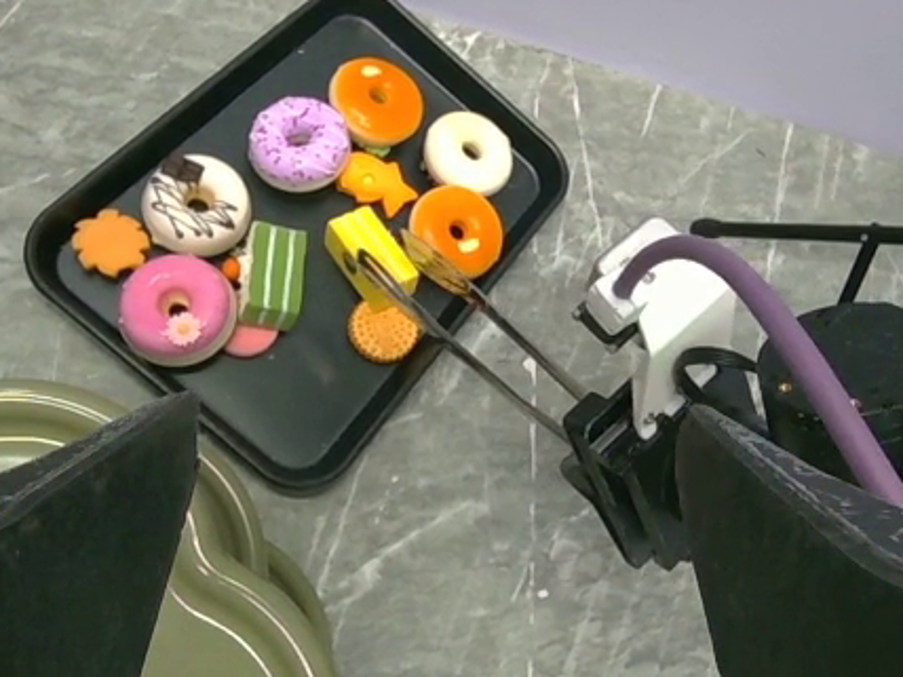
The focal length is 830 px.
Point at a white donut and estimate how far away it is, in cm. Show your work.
Location: (469, 150)
Edge pixels: (425, 153), (511, 153)
Span in the image = 511 - 425 = 86 px
Actual span ~ 6.8 cm
Distance = focal length * actual span / span in the image = 830 * 6.8 / 86 = 65.6 cm
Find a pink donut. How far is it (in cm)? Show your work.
Location: (178, 306)
Edge pixels: (119, 311), (235, 311)
Span in the image = 235 - 119 = 116 px
Actual span ~ 6.7 cm
Distance = focal length * actual span / span in the image = 830 * 6.7 / 116 = 47.9 cm
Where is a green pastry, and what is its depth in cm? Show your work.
Location: (277, 273)
Edge pixels: (266, 326), (279, 226)
Span in the image = sqrt((279 - 266)**2 + (326 - 226)**2) = 101 px
Actual span ~ 6.7 cm
Distance = focal length * actual span / span in the image = 830 * 6.7 / 101 = 55.1 cm
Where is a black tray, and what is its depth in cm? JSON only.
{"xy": [517, 243], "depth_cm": 61.5}
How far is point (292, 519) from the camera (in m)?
0.52
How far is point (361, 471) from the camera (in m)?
0.54
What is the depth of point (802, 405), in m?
0.25
